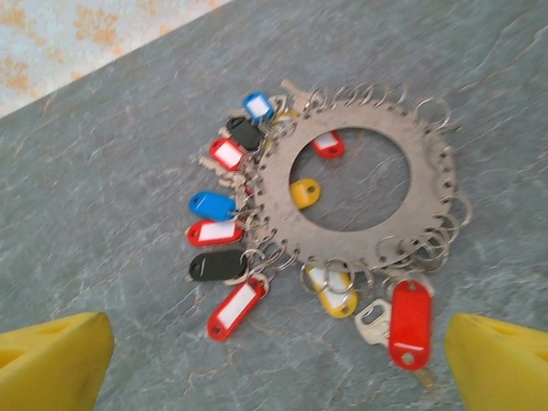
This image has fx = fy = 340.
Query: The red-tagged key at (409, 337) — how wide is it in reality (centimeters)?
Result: Around 2.1 centimeters.
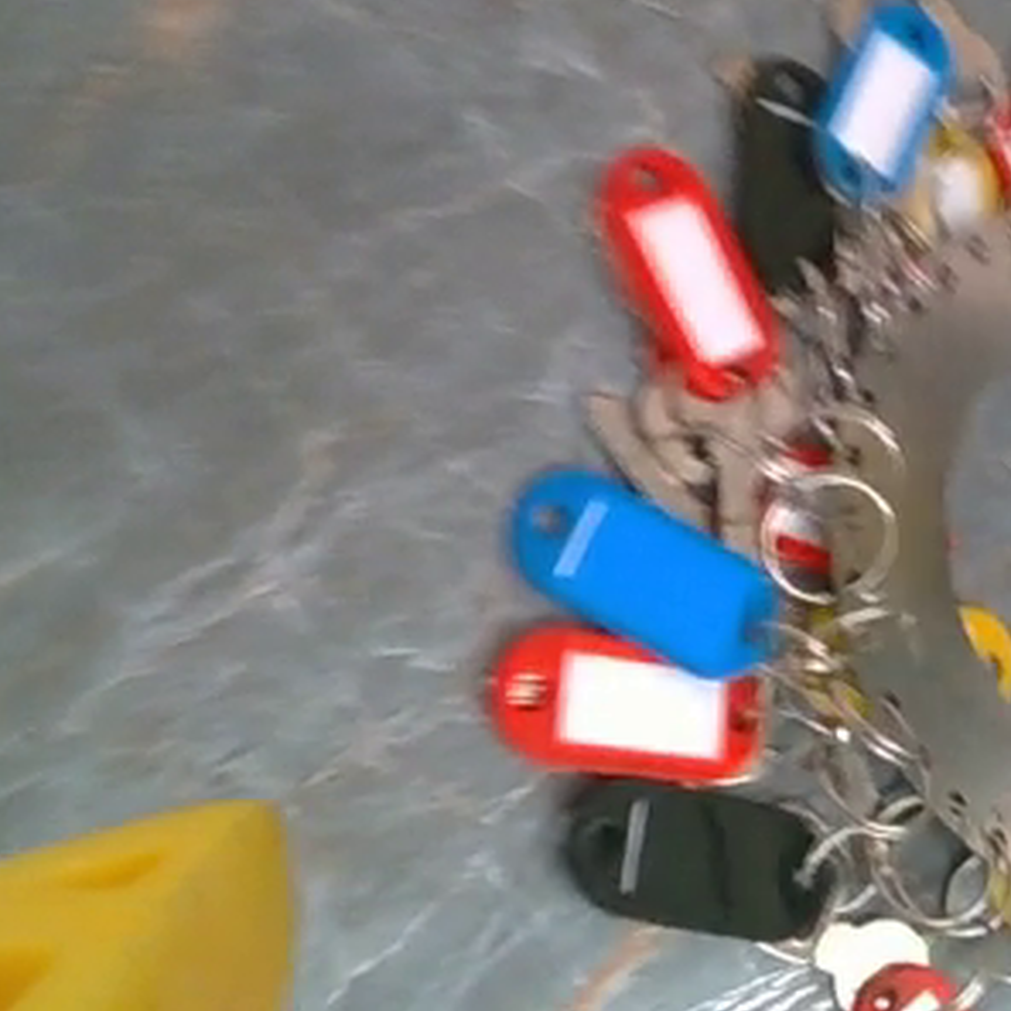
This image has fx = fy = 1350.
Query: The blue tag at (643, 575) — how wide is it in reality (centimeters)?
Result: Around 2.1 centimeters.
